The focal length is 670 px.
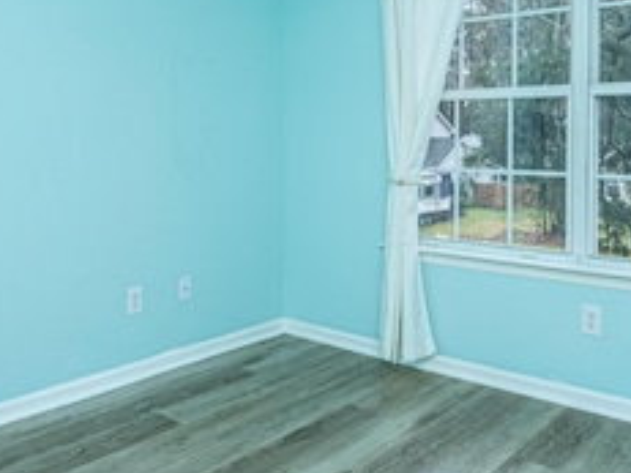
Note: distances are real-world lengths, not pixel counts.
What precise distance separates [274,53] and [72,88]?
134 centimetres

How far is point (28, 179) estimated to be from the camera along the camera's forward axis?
280 cm

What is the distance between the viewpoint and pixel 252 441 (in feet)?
8.91

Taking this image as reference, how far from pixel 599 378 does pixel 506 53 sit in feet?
4.97

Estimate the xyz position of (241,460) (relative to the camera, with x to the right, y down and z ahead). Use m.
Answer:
(-0.28, 0.80, 2.57)

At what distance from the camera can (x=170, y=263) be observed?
3.43m

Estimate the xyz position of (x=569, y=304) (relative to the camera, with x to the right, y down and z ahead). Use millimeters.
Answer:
(1103, 274, 3064)

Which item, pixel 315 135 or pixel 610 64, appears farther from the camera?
pixel 315 135

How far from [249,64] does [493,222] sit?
157 cm

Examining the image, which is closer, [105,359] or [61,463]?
[61,463]

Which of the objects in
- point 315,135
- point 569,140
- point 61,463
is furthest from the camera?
point 315,135

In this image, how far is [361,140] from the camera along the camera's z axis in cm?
365

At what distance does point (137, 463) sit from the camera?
8.33 ft

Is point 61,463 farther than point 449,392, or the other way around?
point 449,392

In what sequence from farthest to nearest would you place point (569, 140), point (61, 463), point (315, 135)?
point (315, 135) > point (569, 140) > point (61, 463)

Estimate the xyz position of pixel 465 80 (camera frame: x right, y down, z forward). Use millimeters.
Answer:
(745, -802, 3336)

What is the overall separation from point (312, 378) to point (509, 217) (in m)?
1.23

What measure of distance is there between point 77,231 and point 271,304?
1378 millimetres

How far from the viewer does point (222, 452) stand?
2628mm

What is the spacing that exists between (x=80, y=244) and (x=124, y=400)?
28.4 inches

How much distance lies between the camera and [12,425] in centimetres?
282

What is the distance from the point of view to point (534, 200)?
10.5ft

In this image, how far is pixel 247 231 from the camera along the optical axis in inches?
151
